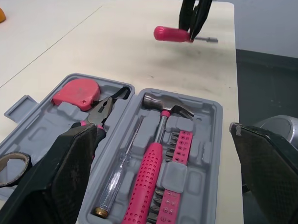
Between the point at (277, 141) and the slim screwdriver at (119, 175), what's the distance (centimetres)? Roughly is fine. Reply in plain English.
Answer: The distance separating the point at (277, 141) and the slim screwdriver at (119, 175) is roughly 17 centimetres.
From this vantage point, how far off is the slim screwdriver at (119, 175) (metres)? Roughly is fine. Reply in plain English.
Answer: Along the camera's viewing axis, the slim screwdriver at (119, 175) is 0.21 metres out.
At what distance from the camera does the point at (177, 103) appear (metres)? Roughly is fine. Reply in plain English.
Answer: From the lens, the point at (177, 103) is about 0.27 metres away.
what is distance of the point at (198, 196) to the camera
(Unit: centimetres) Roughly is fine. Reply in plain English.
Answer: The camera is separated from the point at (198, 196) by 20 centimetres.
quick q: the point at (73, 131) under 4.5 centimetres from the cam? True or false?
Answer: False.
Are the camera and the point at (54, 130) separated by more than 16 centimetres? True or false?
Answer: True.
